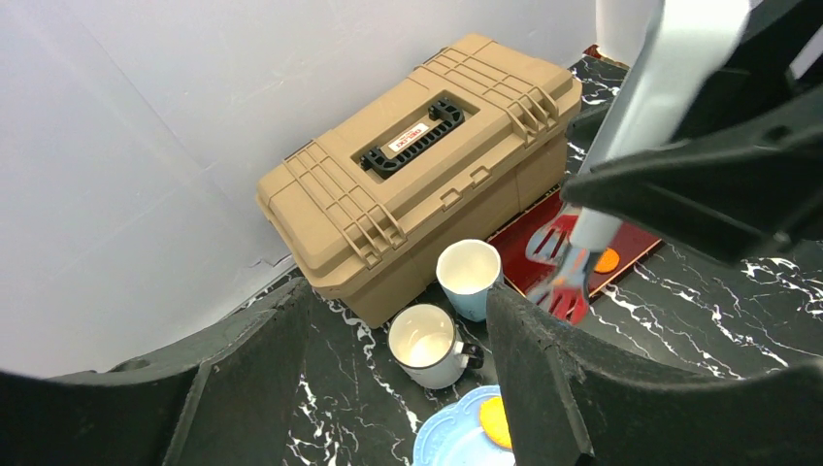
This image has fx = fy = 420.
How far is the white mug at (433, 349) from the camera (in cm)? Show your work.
Physical size ≈ 11.4 cm
Edge pixels: (398, 313), (458, 376)
Apparent size = √((458 - 398)² + (376 - 313)²) = 87 px
Depth = focal length × physical size / apparent size = 420 × 11.4 / 87 = 55.0 cm
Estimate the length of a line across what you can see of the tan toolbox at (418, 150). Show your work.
Physical size ≈ 26.6 cm
Edge pixels: (377, 100), (488, 236)
Apparent size = √((488 - 377)² + (236 - 100)²) = 176 px
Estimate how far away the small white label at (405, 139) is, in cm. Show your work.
Physical size ≈ 5.9 cm
Edge pixels: (392, 149), (425, 125)
Apparent size = √((425 - 392)² + (149 - 125)²) = 41 px
Depth = focal length × physical size / apparent size = 420 × 5.9 / 41 = 60.4 cm
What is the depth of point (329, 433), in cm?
57.8
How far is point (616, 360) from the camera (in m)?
0.078
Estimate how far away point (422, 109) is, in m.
0.595
